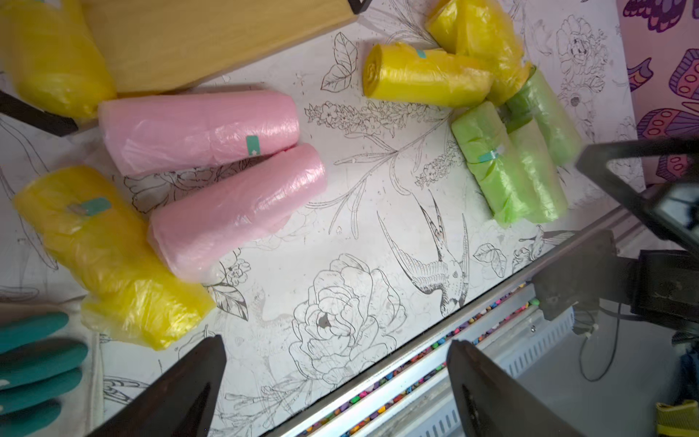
Input: What horizontal-and-vertical displacement aligns the gripper with the rail at [416, 371]? Reply in plain English.
Output: Shift 3.9 inches right and 8.5 inches down.
Input: Looking down the gripper's axis, how far ahead of the tips is the rail at [416, 371]? Reply in plain English.
Output: Approximately 5.1 inches.
Input: How close are the fingertips to the yellow roll at [113, 257], distance-wise? Reply in plain English.
Output: 6.8 inches.
